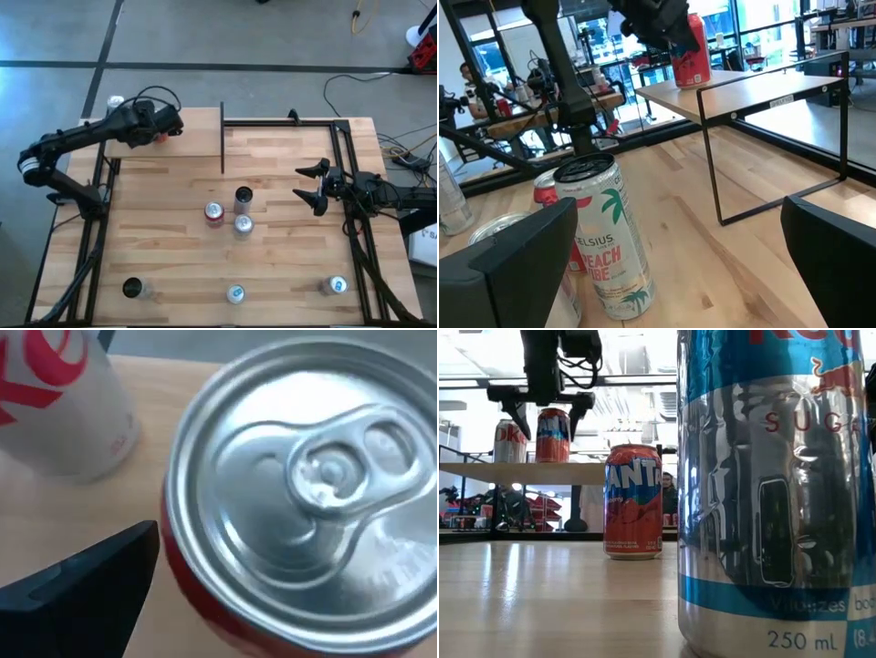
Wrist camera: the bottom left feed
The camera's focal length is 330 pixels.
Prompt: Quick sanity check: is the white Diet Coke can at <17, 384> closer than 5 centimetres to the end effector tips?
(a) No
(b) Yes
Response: (a)

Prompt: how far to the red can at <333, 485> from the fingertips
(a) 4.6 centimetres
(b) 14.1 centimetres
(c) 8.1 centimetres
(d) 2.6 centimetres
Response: (a)

